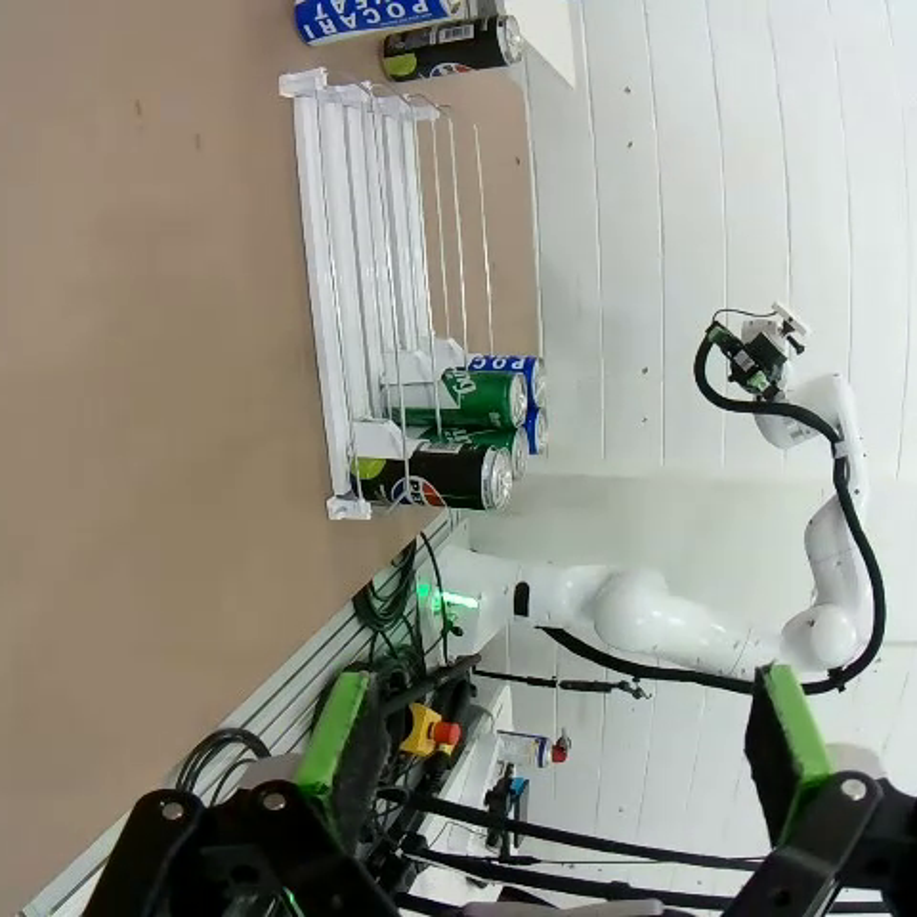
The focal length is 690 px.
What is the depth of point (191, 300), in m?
0.42
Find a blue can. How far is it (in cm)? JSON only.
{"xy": [323, 27], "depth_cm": 48.5}
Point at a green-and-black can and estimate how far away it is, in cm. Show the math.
Location: (476, 400)
Endpoints: (457, 369), (457, 426)
Apparent size = 426 − 369 = 57 px
True size ≈ 5.3 cm
Depth = focal length × true size / apparent size = 690 × 5.3 / 57 = 64.2 cm
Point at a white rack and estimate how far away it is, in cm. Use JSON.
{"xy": [358, 134], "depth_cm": 58.2}
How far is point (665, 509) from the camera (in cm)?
208.1
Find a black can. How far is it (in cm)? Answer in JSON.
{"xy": [447, 48], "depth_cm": 58.8}
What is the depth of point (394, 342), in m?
0.67
